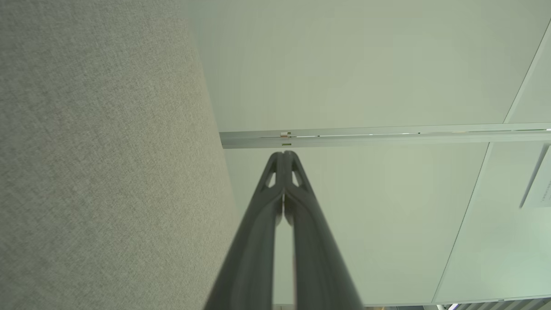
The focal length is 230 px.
**Question:** what is distance of the spot at pixel (94,26) to the camera
**Answer:** 15.5 centimeters

**Question:** Please determine how far apart the spot at pixel (296,32) and the spot at pixel (94,26) are.
**Answer:** 54.1 centimeters

**Question:** From the spot at pixel (522,77), how far is the spot at pixel (472,84)?
**Answer:** 15.0 centimeters

**Question:** So how far away from us is the spot at pixel (472,84) in this picture?
**Answer:** 63.7 centimeters

